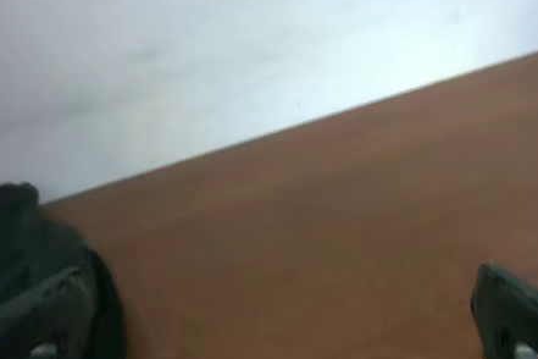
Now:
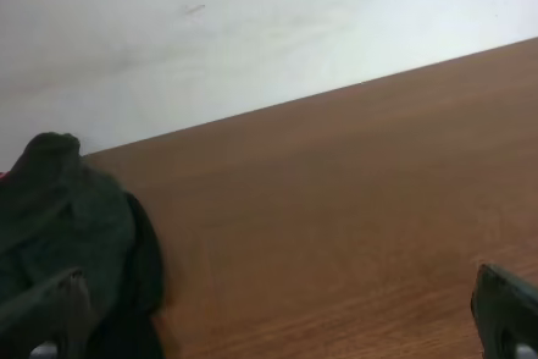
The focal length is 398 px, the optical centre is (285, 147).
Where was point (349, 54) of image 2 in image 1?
[312, 87]
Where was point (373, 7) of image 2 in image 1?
[334, 42]
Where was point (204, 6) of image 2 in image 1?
[161, 48]
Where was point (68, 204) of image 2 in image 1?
[24, 270]
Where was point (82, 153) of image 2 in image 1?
[40, 200]
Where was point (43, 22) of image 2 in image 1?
out of view
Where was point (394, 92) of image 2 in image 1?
[359, 126]
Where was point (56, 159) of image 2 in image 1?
[13, 214]
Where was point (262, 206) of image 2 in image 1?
[229, 263]
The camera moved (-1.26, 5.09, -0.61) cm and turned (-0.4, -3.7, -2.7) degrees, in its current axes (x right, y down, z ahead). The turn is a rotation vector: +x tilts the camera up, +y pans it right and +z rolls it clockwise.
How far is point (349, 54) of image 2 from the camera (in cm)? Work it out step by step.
Same point in image 1: (312, 87)
Lens distortion: small
With the camera's turn undone = (312, 87) rotated by (0.4, 3.7, 2.7) degrees = (341, 86)
Disparity in y = 86 - 54 = 32 px
Pixels from centre = 86 - 147 = -61 px
Depth = (focal length · move down - pixels from centre · move ahead) / disparity = (398 · 5.09 - (-61) · (-0.61)) / 32 = (2025.82 - 37.21) / 32 = 1988.61 / 32 = 62.1 cm
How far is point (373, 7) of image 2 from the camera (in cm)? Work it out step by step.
Same point in image 1: (334, 42)
Lens distortion: small
With the camera's turn undone = (334, 42) rotated by (0.4, 3.7, 2.7) degrees = (365, 41)
Disparity in y = 41 - 7 = 34 px
Pixels from centre = 41 - 147 = -106 px
Depth = (focal length · move down - pixels from centre · move ahead) / disparity = (398 · 5.09 - (-106) · (-0.61)) / 34 = (2025.82 - 64.66) / 34 = 1961.16 / 34 = 57.7 cm
